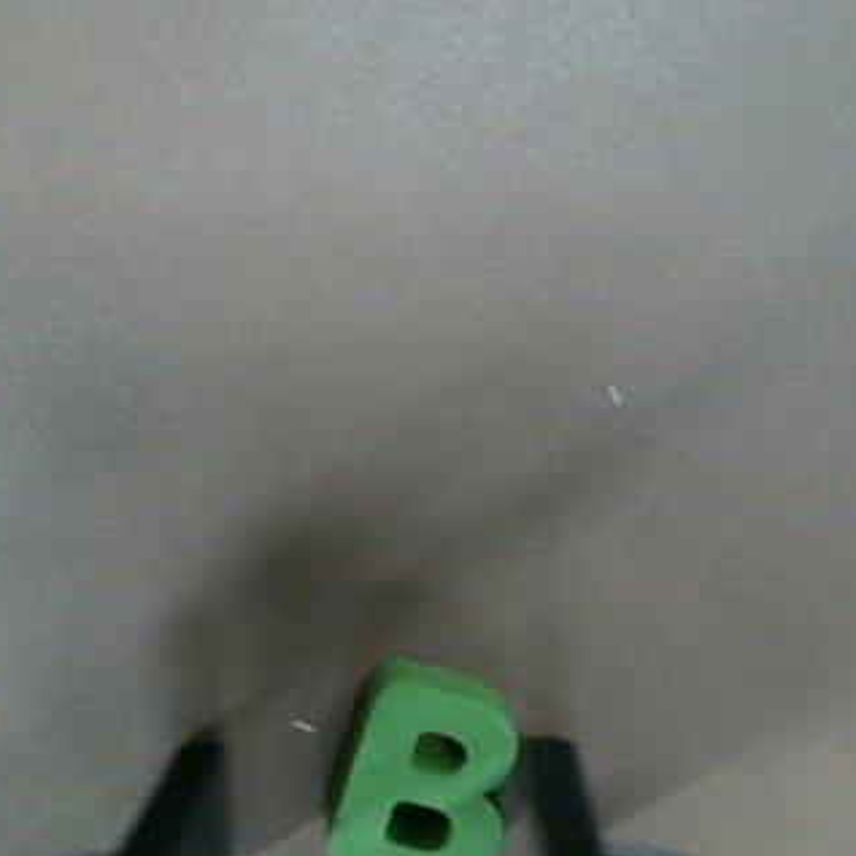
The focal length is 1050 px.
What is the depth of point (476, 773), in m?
0.148
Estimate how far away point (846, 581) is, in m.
0.152
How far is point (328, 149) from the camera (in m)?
0.135
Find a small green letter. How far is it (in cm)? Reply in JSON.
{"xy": [419, 824], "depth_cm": 15.4}
